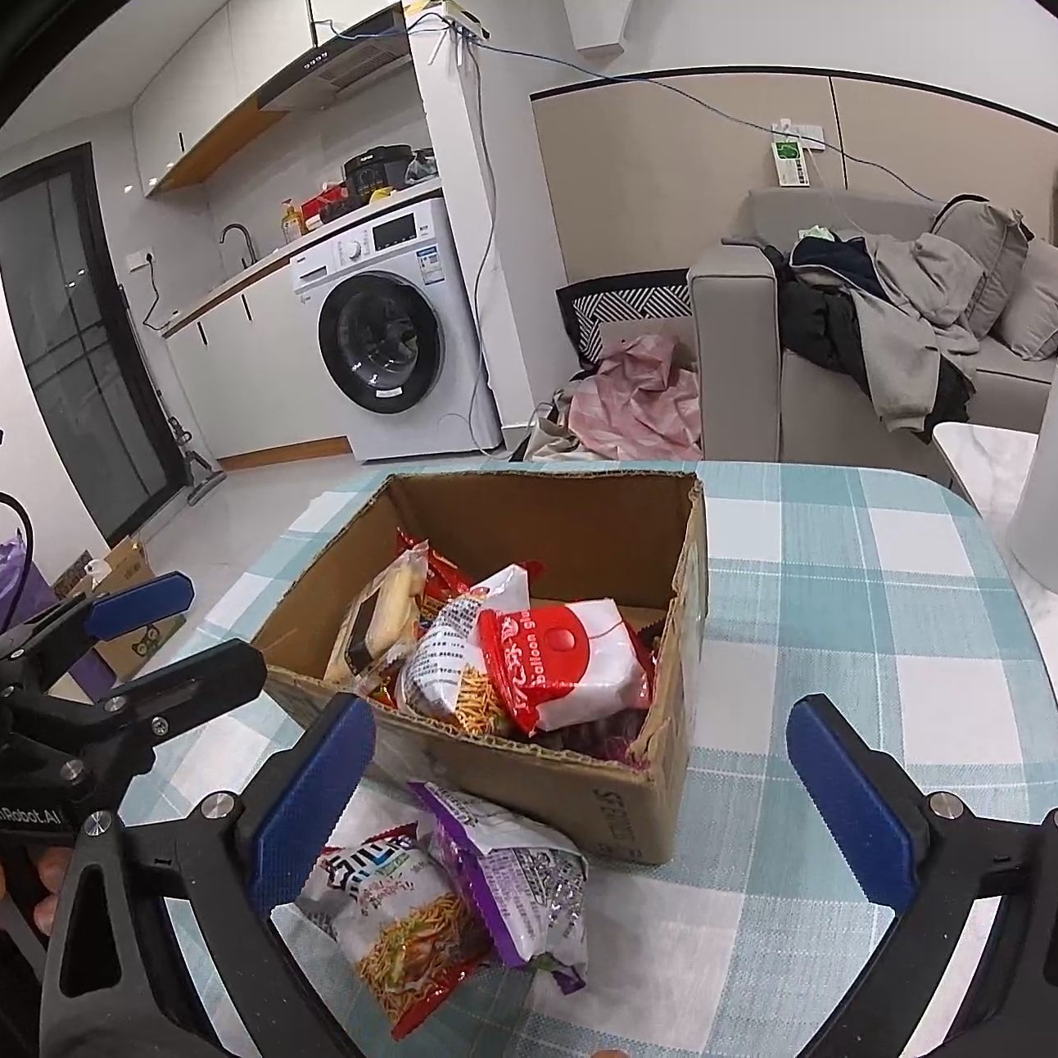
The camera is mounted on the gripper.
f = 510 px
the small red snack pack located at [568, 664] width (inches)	2.3
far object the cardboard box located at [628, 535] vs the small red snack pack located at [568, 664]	cardboard box
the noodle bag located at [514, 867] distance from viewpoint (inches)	5.7
